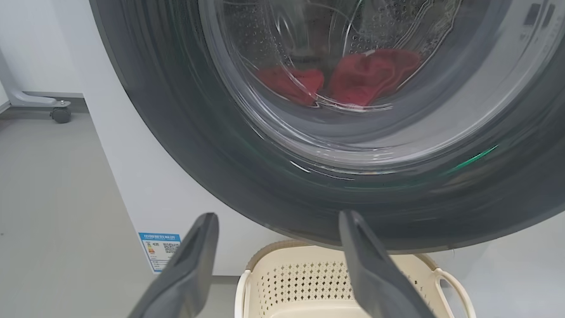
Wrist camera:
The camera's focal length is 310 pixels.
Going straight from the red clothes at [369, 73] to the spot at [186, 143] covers 23.8 cm.
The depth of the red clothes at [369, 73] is 39.7 cm.
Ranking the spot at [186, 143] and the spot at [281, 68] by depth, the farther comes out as the spot at [281, 68].
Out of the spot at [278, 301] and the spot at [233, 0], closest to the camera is the spot at [233, 0].
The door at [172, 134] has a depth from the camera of 31.9 cm.
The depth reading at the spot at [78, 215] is 63.9 cm.
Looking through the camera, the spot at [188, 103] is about 30.7 cm away.
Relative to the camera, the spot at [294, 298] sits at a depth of 48.8 cm.
